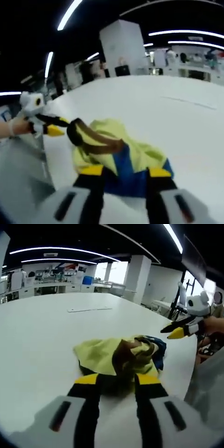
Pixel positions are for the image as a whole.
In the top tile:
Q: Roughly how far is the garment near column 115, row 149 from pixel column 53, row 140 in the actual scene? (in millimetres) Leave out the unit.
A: 332
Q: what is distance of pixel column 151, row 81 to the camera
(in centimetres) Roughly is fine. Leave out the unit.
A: 79
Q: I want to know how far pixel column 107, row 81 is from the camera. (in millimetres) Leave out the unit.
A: 1313
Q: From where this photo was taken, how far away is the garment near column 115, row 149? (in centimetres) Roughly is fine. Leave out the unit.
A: 18
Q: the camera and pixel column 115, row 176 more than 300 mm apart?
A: No
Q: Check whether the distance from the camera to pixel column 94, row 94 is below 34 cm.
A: No
